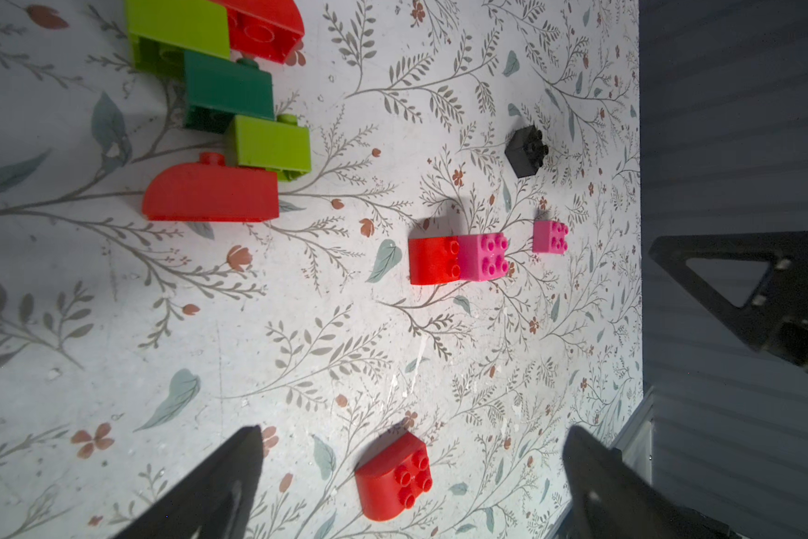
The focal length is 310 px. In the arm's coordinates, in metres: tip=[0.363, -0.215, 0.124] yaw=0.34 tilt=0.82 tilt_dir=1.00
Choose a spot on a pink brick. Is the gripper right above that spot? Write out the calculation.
Pink brick: at (482, 248)
Going straight down, the gripper lands at: (287, 360)
Gap right in the picture ≈ 0.122 m
Gap up in the picture ≈ 0.060 m
Picture right, in the arm's axes = (cos(yaw), sin(yaw)) = (cos(0.34), sin(0.34)) = (0.943, 0.333)
Picture up, in the arm's axes = (-sin(yaw), cos(yaw)) = (-0.333, 0.943)
Move = gap right * picture right + gap up * picture up = 0.122 * (0.943, 0.333) + 0.060 * (-0.333, 0.943) = (0.095, 0.097) m
Goal = tip + move = (0.363, -0.215) + (0.095, 0.097) = (0.458, -0.118) m
Length of the move = sqrt(0.095^2 + 0.097^2) = 0.136 m
Lined up (within 0.02 m)? 0.136 >= 0.02, so no
